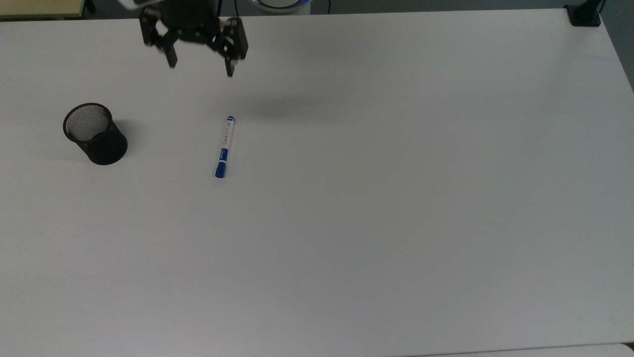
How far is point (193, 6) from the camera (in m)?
0.56
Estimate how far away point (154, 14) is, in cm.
61.6
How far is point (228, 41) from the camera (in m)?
0.66
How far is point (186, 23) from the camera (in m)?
0.58
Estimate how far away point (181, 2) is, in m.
0.55
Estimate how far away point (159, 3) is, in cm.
56.4
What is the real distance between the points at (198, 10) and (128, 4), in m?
0.09
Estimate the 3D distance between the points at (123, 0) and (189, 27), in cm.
9.9
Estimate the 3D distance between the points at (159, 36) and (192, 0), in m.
0.14
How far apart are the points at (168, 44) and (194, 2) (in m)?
0.12
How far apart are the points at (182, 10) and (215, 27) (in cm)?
6.0
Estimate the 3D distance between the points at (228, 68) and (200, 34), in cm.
7.8
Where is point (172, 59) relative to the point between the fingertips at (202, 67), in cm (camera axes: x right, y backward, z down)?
-4.3, 1.6, -0.9
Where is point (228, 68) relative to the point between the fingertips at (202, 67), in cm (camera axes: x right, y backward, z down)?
4.6, 2.2, 0.7
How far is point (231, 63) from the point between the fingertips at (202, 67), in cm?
5.8
